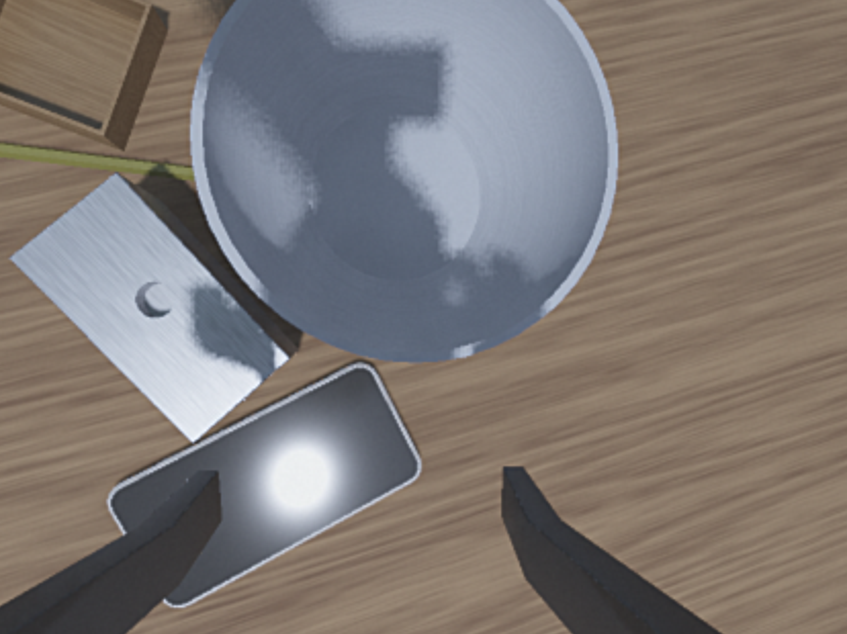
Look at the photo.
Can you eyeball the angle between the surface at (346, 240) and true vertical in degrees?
90°
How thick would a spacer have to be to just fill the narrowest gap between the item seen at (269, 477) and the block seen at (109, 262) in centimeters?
0.6cm
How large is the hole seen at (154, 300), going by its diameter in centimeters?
1.6cm
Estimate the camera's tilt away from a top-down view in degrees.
10°
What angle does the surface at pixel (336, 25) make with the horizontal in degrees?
65°
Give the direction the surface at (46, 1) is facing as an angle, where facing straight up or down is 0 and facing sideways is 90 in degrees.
0°
